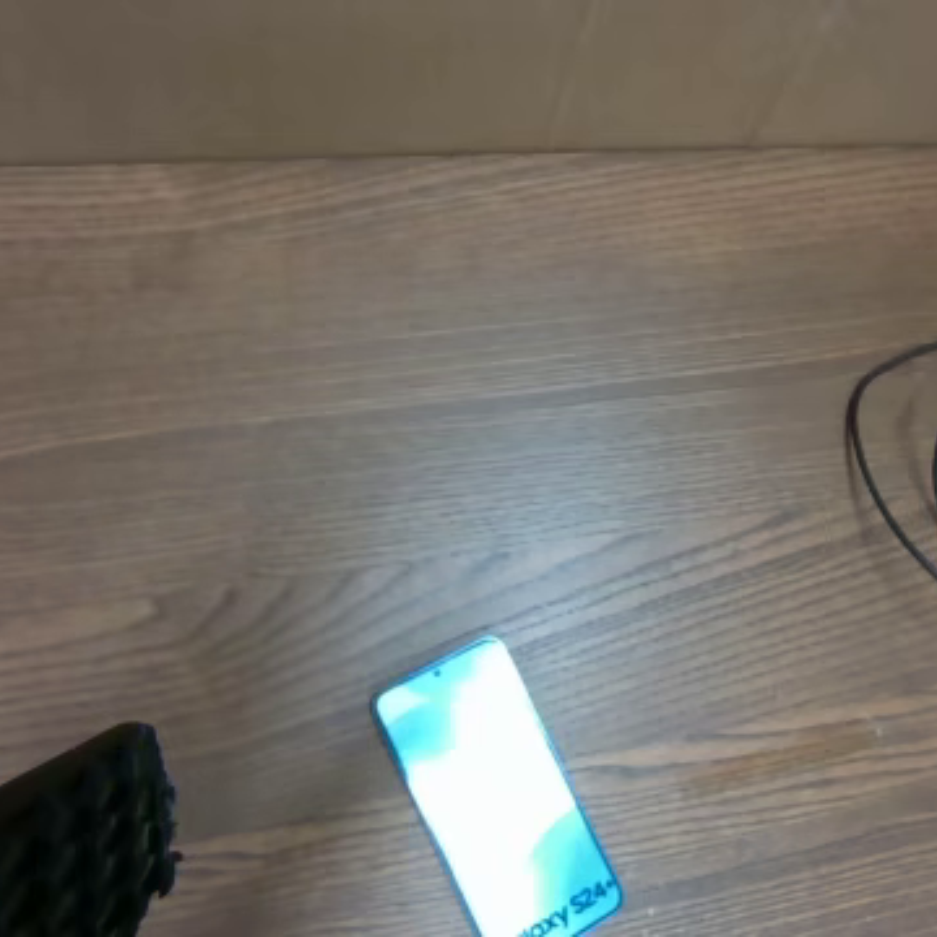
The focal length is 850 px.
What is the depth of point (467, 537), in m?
0.48
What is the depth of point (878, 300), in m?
0.58
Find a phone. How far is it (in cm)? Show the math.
Location: (532, 873)
Edges: (430, 834), (564, 770)
Size in pixels = √((564 - 430)² + (834 - 770)²) = 148 px
Physical size ≈ 7.6 cm
Distance = focal length × physical size / size in pixels = 850 × 7.6 / 148 = 43.6 cm
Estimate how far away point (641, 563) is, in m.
0.50
